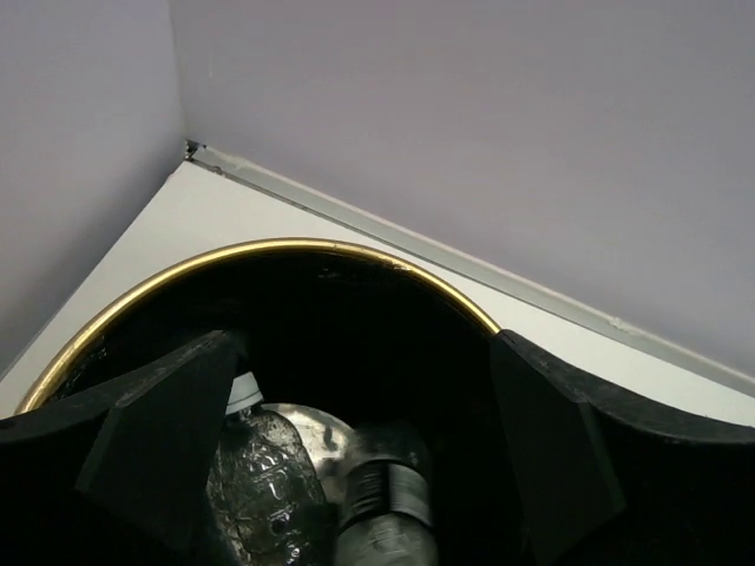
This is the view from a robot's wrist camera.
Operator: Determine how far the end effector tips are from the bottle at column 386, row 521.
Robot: 18.0 cm in a straight line.
